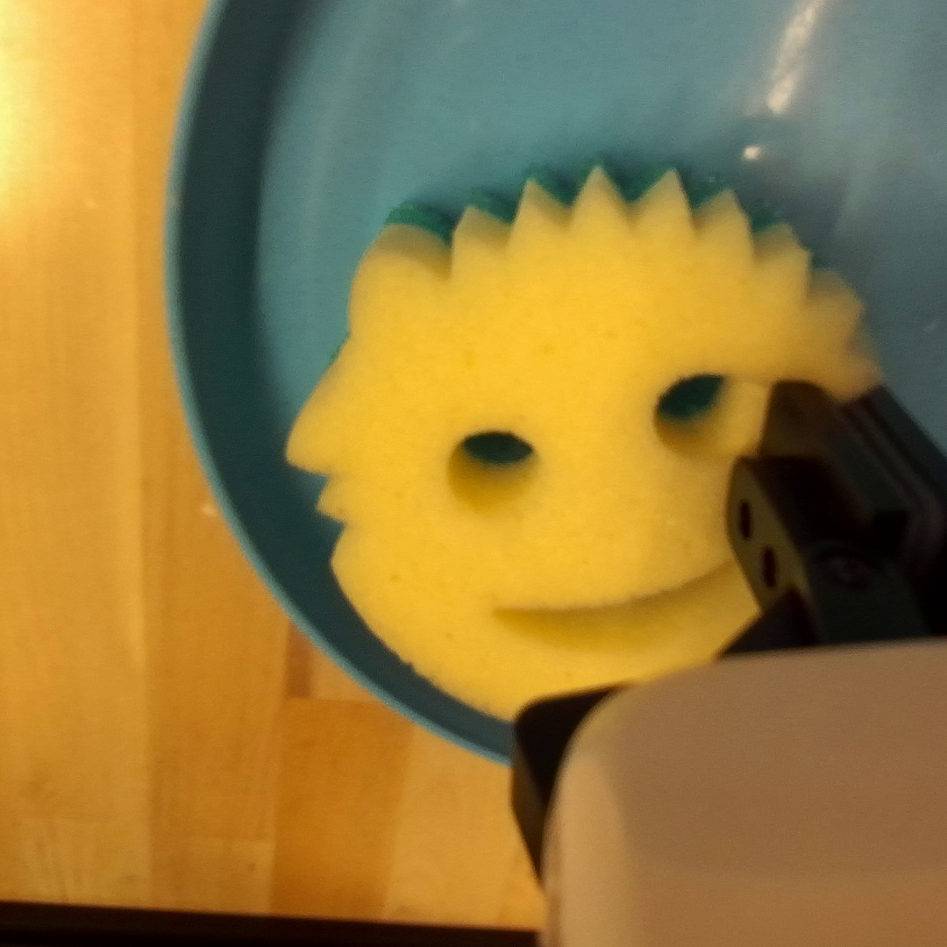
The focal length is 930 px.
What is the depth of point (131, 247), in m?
0.179
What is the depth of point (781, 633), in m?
0.108
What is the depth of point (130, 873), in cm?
27.2
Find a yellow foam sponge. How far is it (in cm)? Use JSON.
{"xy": [530, 422], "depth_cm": 15.3}
